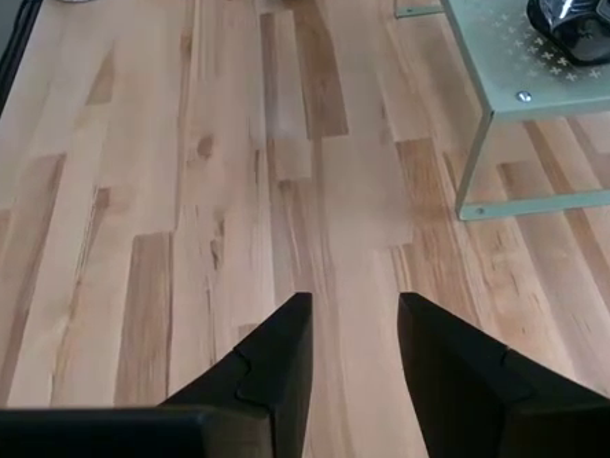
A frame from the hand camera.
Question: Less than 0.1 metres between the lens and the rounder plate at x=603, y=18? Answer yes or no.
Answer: No

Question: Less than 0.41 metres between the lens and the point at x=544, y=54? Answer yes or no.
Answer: Yes

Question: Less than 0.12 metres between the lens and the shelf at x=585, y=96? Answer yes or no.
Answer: No

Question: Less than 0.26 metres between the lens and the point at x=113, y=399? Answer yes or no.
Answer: No

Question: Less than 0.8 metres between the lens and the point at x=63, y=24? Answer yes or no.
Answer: Yes

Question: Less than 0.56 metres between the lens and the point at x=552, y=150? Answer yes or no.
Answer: Yes

